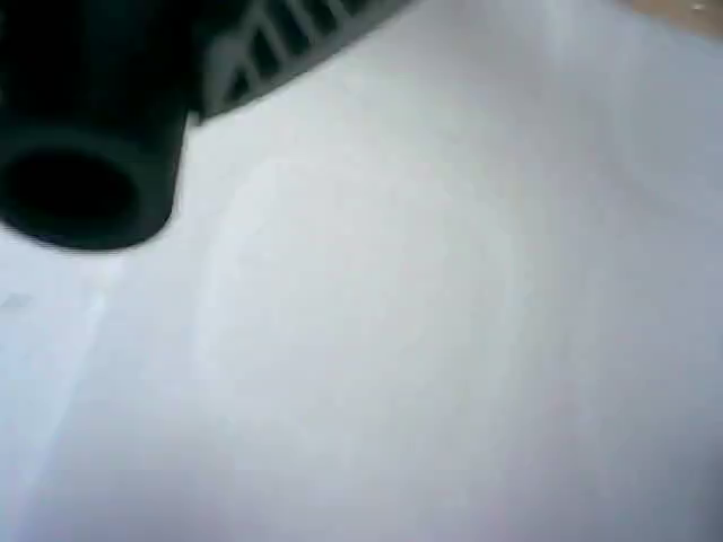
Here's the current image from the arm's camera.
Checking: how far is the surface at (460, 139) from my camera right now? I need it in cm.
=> 18.4 centimeters
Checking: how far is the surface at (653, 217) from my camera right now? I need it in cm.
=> 19.4 centimeters
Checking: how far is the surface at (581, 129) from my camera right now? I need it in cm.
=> 18.1 centimeters
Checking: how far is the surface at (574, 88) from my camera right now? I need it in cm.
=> 17.6 centimeters
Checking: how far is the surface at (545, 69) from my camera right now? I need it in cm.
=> 17.3 centimeters
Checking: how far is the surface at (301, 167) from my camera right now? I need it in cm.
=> 18.9 centimeters
